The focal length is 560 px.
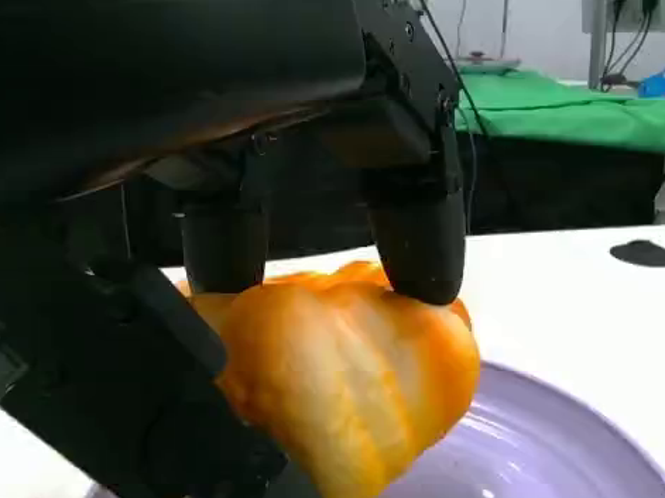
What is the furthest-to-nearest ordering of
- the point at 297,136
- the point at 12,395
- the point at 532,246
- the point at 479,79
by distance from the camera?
the point at 479,79
the point at 297,136
the point at 532,246
the point at 12,395

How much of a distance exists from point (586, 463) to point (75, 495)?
20.8cm

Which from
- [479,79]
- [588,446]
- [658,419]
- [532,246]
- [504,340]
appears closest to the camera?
[588,446]

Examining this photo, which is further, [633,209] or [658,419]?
[633,209]

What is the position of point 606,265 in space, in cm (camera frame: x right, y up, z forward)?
(23.6, -1.5, 46.3)

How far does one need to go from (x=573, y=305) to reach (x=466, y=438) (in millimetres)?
191

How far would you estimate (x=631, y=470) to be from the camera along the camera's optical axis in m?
0.20

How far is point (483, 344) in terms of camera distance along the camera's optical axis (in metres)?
0.34

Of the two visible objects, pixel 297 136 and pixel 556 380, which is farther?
pixel 297 136

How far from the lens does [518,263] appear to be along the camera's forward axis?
18.62 inches

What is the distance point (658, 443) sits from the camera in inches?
9.82

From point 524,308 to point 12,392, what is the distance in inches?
14.22

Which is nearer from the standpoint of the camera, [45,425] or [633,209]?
[45,425]

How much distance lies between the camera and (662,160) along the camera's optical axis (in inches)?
29.61

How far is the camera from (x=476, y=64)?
145.5cm

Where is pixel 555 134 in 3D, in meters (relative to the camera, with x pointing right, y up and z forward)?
(0.302, 0.155, 0.728)

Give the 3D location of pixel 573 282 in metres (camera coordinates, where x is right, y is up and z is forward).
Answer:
(0.192, -0.027, 0.431)

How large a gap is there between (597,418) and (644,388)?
89 mm

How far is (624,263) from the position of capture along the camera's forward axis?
0.47 meters

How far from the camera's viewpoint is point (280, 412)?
115 mm

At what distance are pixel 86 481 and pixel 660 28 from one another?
1.35m

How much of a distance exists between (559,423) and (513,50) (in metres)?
2.04

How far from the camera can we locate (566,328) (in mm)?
361
